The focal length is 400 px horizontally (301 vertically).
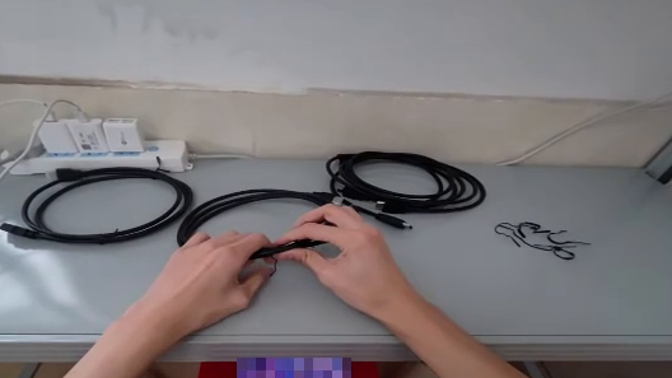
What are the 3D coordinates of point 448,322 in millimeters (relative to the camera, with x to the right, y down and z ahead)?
(87, 139, 309)

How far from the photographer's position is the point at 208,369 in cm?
54.1

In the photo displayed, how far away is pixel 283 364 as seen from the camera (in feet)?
1.79

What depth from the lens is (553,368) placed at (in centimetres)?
100.1

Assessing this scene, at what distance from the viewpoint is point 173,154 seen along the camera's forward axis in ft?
1.80

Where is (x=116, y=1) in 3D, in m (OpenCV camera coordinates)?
(-0.251, -0.277, 0.481)

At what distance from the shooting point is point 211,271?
29.8 cm

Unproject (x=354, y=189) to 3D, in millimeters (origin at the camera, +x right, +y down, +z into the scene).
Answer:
(21, 3, 514)

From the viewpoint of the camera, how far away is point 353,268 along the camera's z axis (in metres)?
0.32

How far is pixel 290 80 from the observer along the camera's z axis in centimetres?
55.2

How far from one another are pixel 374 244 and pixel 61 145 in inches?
17.99

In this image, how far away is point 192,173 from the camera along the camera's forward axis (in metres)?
0.55

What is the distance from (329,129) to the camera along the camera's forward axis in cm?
59.4
